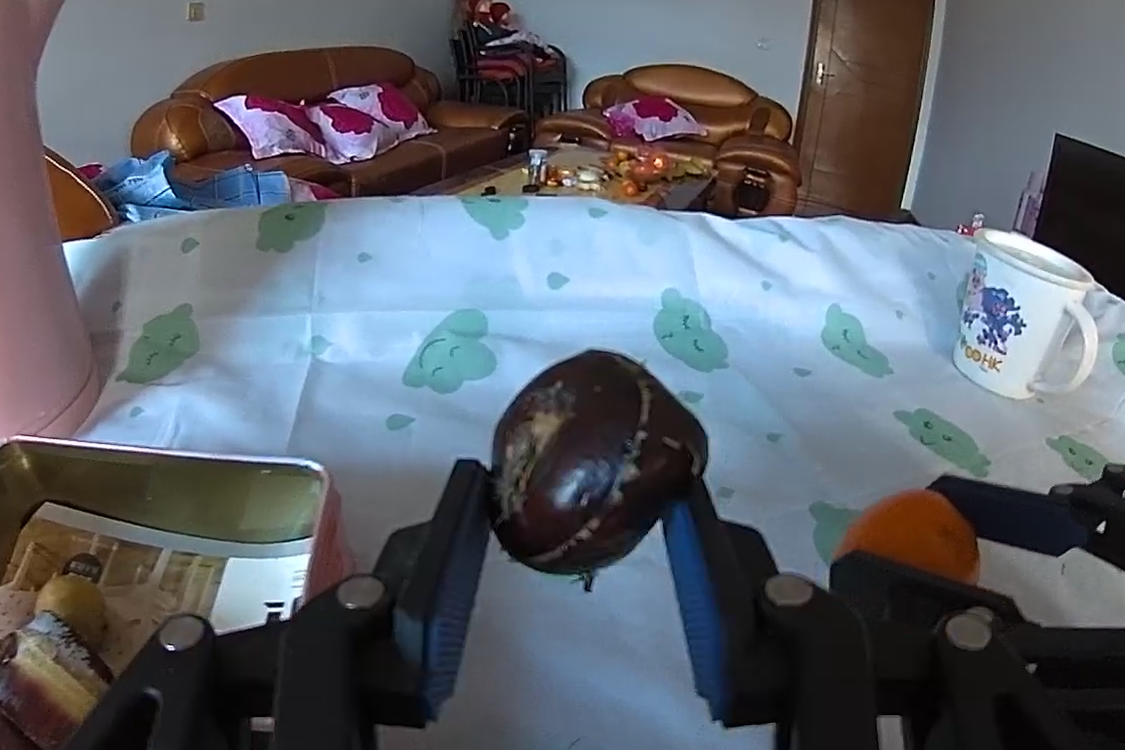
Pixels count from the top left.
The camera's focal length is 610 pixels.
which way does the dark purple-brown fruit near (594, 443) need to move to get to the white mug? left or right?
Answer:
right
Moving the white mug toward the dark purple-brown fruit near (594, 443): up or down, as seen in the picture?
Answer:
down
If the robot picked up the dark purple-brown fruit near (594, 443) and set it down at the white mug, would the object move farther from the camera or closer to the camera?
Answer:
farther
